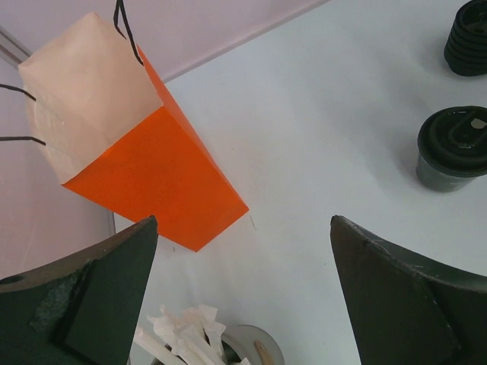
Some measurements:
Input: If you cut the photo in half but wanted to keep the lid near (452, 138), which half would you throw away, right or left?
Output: Left
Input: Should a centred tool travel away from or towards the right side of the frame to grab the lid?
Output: Towards
